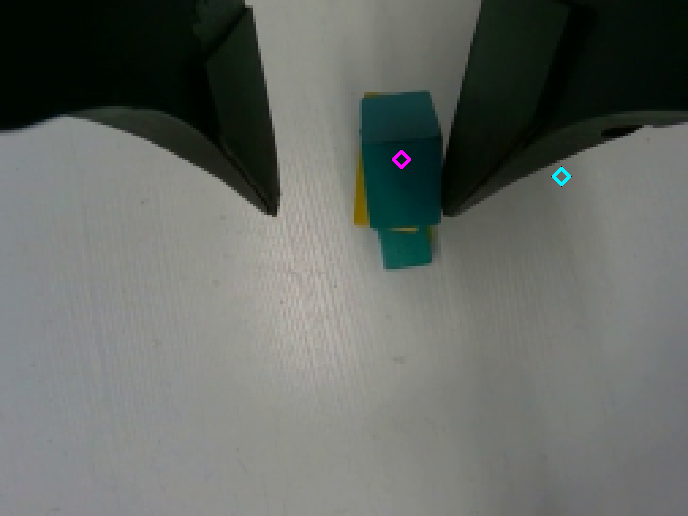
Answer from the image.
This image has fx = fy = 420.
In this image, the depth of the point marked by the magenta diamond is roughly 13 cm.
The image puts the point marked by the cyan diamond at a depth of 24 cm.
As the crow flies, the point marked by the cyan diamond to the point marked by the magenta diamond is 15 cm.
